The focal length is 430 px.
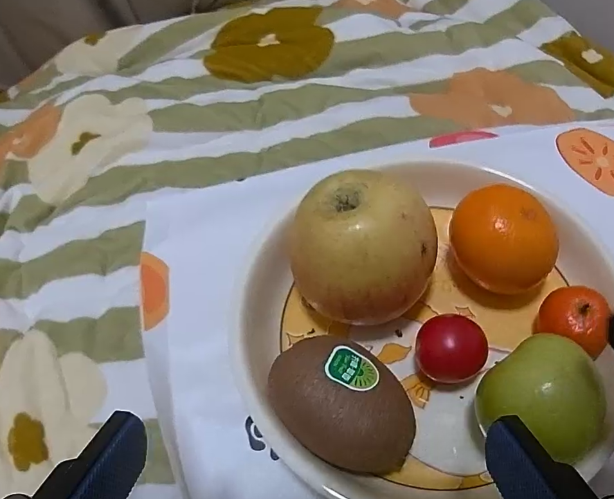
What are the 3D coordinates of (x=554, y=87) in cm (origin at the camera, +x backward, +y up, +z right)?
(-63.4, 30.4, 43.7)

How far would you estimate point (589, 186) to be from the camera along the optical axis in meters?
0.26

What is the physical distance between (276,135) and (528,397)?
570mm

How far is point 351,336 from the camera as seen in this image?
20.3 cm

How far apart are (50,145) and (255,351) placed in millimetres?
726

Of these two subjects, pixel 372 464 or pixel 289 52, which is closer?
pixel 372 464

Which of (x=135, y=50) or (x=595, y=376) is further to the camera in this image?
(x=135, y=50)

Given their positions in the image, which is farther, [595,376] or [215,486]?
[215,486]

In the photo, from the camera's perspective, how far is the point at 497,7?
840 millimetres

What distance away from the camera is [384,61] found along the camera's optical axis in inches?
27.62

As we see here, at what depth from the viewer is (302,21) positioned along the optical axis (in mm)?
768

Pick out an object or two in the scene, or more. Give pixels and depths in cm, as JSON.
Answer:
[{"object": "kiwi", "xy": [342, 404], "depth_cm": 14.4}]

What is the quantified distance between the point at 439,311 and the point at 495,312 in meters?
0.03

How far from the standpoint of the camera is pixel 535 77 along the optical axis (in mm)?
651

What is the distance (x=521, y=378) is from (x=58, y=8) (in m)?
1.27

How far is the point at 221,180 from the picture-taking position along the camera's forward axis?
59.5cm

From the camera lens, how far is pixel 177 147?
633 mm

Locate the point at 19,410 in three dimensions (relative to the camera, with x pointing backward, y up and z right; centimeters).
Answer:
(-39.3, -17.7, -34.2)
